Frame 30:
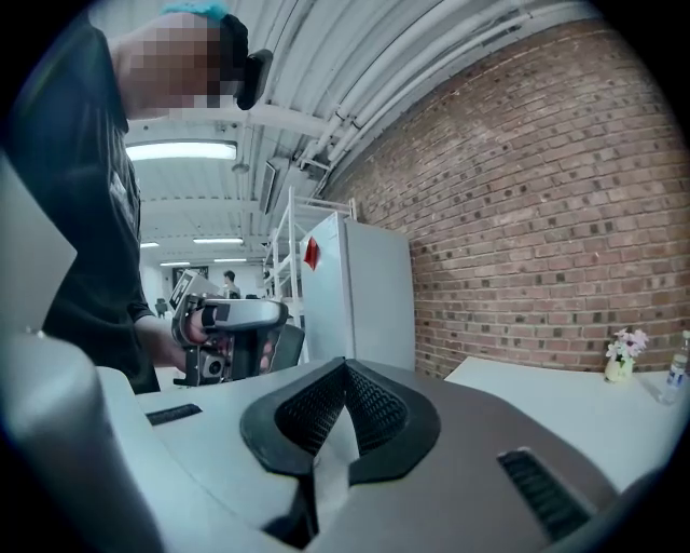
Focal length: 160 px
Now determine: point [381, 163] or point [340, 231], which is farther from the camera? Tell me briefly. I think point [381, 163].
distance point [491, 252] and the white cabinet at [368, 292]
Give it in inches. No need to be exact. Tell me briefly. That's roughly 26 inches.
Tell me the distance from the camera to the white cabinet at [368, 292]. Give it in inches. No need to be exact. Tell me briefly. Roughly 31 inches.
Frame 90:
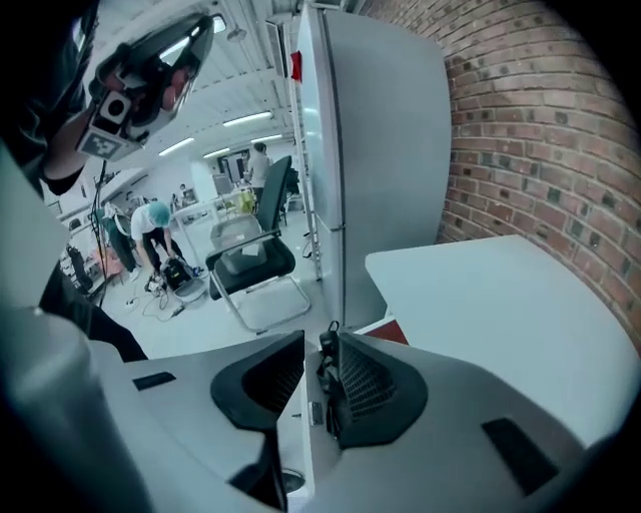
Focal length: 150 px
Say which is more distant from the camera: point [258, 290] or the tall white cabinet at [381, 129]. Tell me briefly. Point [258, 290] is further.
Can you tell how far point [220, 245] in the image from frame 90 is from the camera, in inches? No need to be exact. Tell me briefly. Roughly 24 inches.
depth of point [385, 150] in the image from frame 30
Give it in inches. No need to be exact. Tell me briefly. I'd estimate 47 inches.
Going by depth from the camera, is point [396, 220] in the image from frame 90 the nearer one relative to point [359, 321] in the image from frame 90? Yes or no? yes
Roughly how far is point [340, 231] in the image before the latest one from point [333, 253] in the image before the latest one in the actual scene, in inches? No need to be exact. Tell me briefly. It's about 4 inches.
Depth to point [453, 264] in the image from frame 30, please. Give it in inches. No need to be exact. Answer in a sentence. The camera is 32 inches from point [453, 264] in the image from frame 30.
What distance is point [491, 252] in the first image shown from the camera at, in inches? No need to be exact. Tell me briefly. Depth: 25 inches.
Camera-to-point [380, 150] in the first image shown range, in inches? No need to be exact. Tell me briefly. 49 inches from the camera.
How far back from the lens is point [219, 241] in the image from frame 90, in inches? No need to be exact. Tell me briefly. About 25 inches.
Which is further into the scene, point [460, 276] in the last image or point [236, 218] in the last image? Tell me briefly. Point [236, 218] in the last image is further away.
